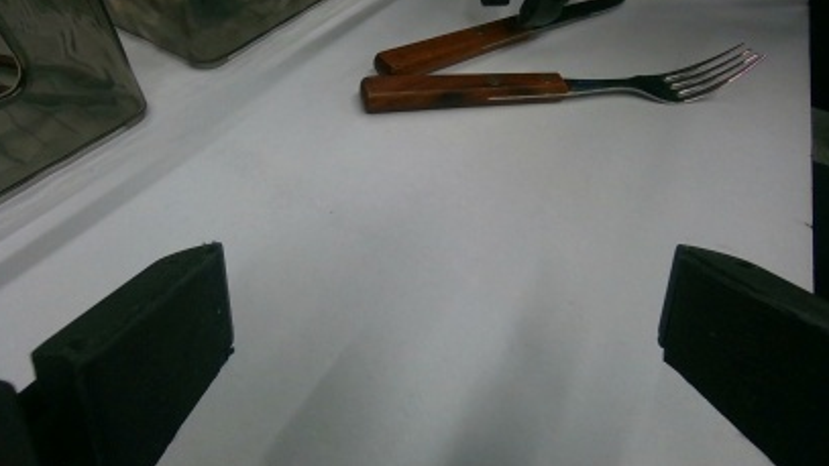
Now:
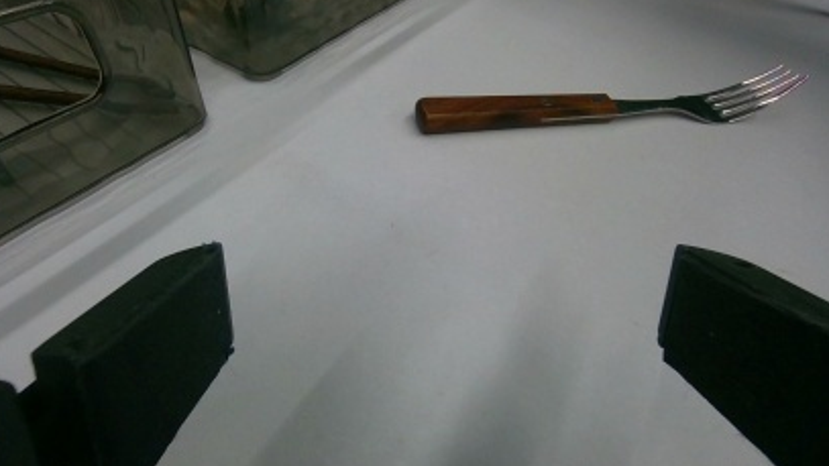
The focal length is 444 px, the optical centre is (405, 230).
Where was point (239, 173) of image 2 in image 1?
[179, 164]
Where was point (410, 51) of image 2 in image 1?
[363, 35]
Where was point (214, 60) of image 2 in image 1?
[159, 48]
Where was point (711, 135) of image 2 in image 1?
[667, 115]
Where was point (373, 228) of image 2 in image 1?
[313, 216]
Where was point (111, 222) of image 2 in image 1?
[45, 217]
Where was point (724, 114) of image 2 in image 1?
[681, 94]
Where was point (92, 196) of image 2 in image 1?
[26, 191]
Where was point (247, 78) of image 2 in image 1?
[192, 66]
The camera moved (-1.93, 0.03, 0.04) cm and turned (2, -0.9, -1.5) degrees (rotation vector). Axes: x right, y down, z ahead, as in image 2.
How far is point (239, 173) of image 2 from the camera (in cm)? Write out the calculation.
In image 1: (179, 164)
Lens distortion: small
Without the rotation = (179, 164) rotated by (-2, 0.9, 1.5) degrees = (190, 174)
Disparity in x = 190 - 239 = -49 px
Pixels from centre = 190 - 405 = -215 px
Depth = (focal length × move right - pixels from centre × move ahead) / disparity = (444 × (-1.93) - (-215) × 0.04) / (-49) = (-856.92 - (-8.6)) / (-49) = -848.32 / (-49) = 17.3 cm
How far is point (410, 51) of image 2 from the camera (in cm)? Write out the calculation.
In image 1: (363, 35)
Lens distortion: small
Without the rotation = (363, 35) rotated by (-2, 0.9, 1.5) degrees = (375, 53)
Disparity in x = 375 - 410 = -35 px
Pixels from centre = 375 - 405 = -30 px
Depth = (focal length × move right - pixels from centre × move ahead) / disparity = (444 × (-1.93) - (-30) × 0.04) / (-35) = (-856.92 - (-1.2)) / (-35) = -855.72 / (-35) = 24.4 cm
